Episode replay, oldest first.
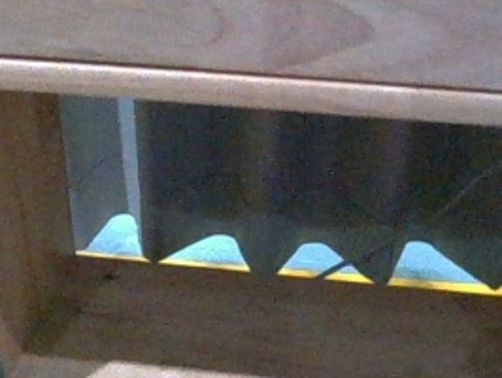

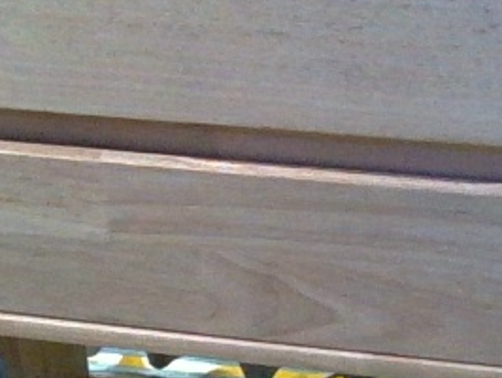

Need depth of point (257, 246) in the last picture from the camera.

0.461 m.

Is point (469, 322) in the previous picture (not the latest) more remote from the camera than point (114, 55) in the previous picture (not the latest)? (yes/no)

Yes.

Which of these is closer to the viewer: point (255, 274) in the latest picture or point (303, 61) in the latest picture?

Point (303, 61) in the latest picture.

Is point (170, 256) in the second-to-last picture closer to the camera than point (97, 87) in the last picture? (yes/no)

No.

